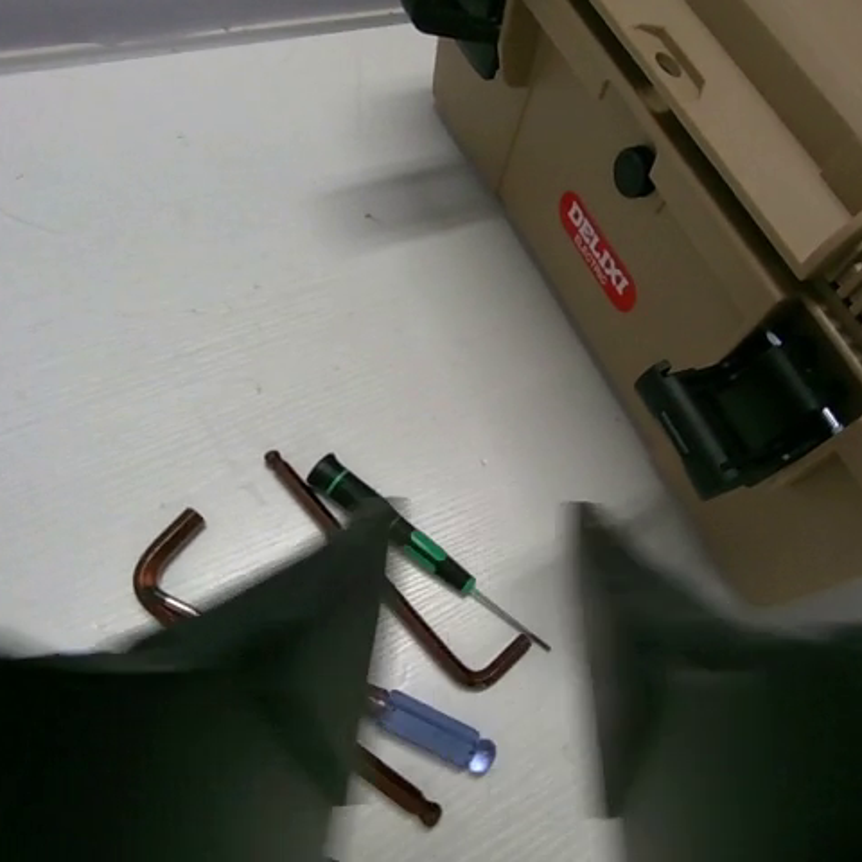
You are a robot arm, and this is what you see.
From the camera's view, relative to the copper hex key @ [485, 677], the black latch @ [740, 417] is on the right.
The gripper backs away from the green-black screwdriver @ [329, 476] by moving to the right.
Considering only the image's vertical axis, the way the black latch @ [740, 417] lies from the copper hex key @ [485, 677] is up.
Along the image's vertical axis, the copper hex key @ [485, 677] is displaced from the green-black screwdriver @ [329, 476] in this direction: down.
